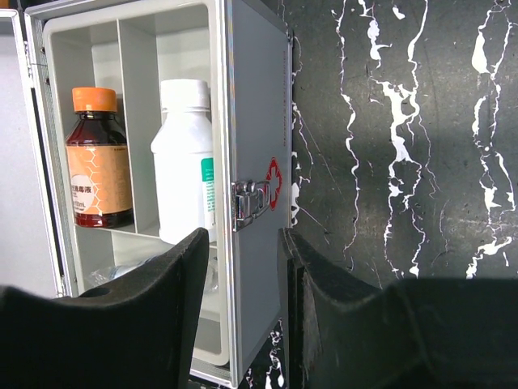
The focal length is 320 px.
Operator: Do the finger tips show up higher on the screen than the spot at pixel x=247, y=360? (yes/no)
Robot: Yes
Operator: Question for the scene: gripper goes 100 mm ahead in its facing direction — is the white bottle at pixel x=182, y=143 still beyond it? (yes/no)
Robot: No
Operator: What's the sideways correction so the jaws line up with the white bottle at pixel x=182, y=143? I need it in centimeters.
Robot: Left 3.5 cm
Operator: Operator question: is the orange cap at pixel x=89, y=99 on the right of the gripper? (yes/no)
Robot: No
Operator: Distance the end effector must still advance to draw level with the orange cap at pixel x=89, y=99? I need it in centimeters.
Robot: ~11.0 cm
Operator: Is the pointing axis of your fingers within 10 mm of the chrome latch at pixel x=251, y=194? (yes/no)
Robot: No
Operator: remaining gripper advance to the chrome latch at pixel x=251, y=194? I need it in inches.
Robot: ~1.7 in
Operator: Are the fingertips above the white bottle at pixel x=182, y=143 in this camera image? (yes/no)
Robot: No
